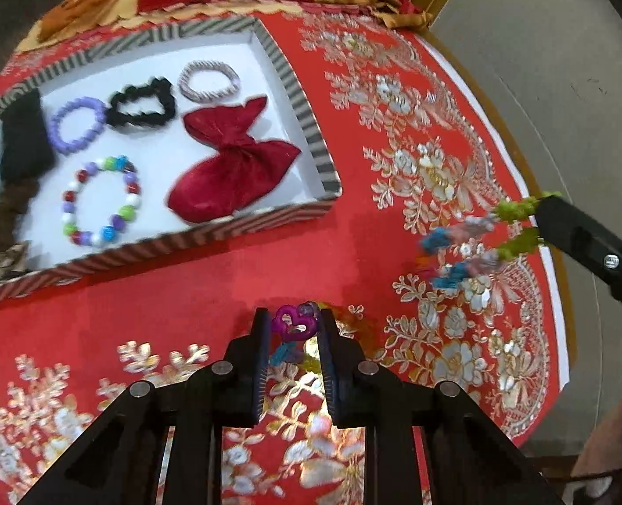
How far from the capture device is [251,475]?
12.7 centimetres

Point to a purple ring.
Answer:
[77, 125]

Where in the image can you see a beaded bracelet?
(101, 202)

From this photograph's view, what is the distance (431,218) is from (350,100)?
0.140 metres

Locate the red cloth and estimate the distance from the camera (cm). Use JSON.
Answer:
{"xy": [164, 309], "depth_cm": 14.4}

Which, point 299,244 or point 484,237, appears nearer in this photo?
point 299,244

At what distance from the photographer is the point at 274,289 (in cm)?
16.7

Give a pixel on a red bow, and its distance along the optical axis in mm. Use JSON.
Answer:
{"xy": [235, 173], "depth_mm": 154}

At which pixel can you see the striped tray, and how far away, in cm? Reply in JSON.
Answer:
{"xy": [305, 112], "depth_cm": 17.3}

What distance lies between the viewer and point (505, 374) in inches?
7.99

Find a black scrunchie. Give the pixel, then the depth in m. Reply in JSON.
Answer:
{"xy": [142, 103], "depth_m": 0.174}

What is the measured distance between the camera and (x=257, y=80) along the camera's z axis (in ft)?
0.694

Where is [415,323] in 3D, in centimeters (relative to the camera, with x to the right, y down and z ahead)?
(7.9, 5.3, 18.9)

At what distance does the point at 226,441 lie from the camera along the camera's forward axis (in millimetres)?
131

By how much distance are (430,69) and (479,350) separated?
39.6 cm

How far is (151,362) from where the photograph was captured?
5.20 inches

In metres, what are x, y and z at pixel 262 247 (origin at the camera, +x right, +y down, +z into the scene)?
(-0.031, -0.003, 0.172)

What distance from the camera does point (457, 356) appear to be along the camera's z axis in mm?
191

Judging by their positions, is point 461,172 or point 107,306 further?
point 461,172

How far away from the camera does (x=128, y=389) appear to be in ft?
0.195

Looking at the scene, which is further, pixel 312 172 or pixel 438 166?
pixel 438 166

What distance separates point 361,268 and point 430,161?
5.77 inches

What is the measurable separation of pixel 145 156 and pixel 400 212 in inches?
8.03
